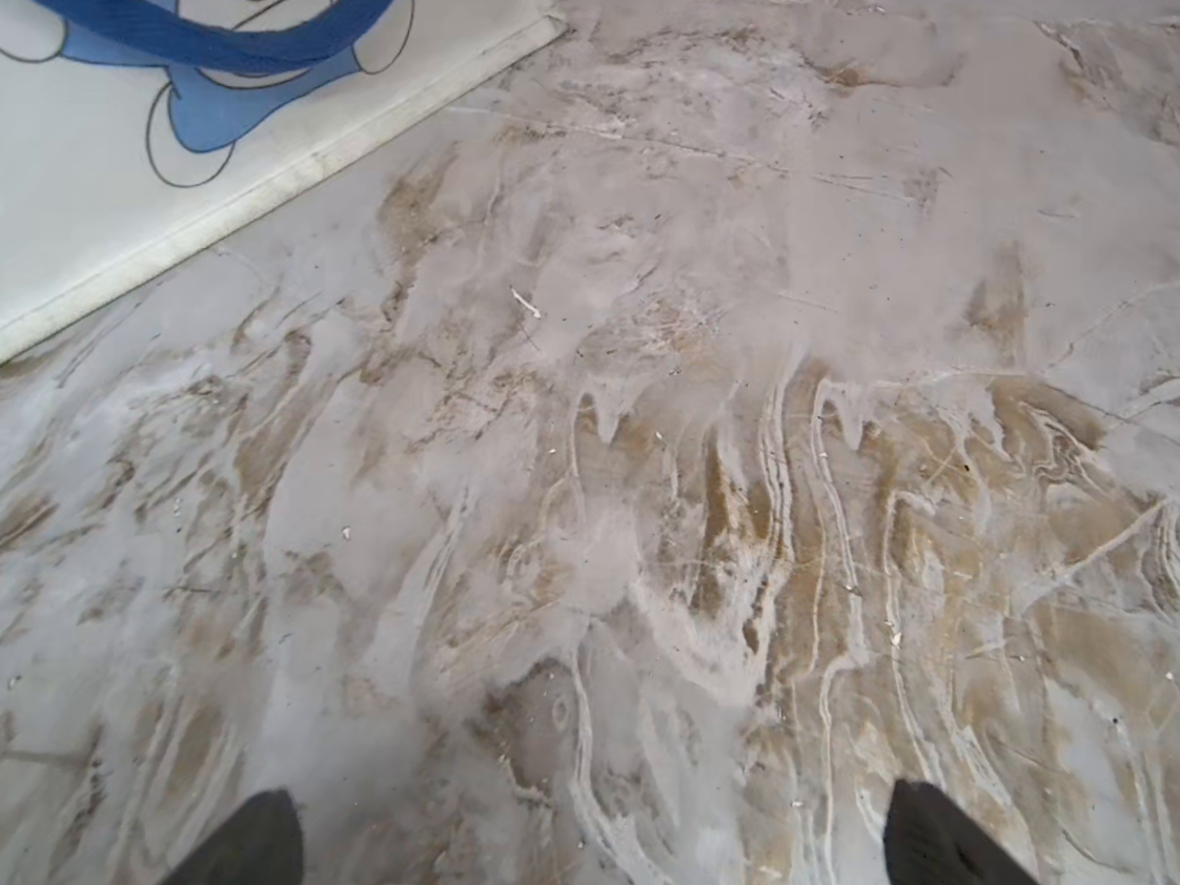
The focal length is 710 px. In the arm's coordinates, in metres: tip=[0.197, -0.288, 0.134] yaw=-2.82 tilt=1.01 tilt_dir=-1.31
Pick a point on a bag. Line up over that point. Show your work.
Bag: pixel (18, 16)
Spot straight below the gripper: (562, 852)
Gap right in the image ≈ -0.170 m
Gap up in the image ≈ 0.202 m
Image right, in the arm's axes = (cos(yaw), sin(yaw)) = (cos(-2.82), sin(-2.82)) = (-0.949, -0.316)
Image up, in the arm's axes = (-sin(yaw), cos(yaw)) = (0.316, -0.949)
Move = gap right × image right + gap up × image up = -0.170 × (-0.949, -0.316) + 0.202 × (0.316, -0.949) = (0.225, -0.138) m
Target = tip + move = (0.197, -0.288) + (0.225, -0.138) = (0.422, -0.426) m
Length of the move = √(0.225² + (-0.138)²) = 0.264 m
Lined up to begin with (within 0.02 m)? 0.264 ≥ 0.02, so no
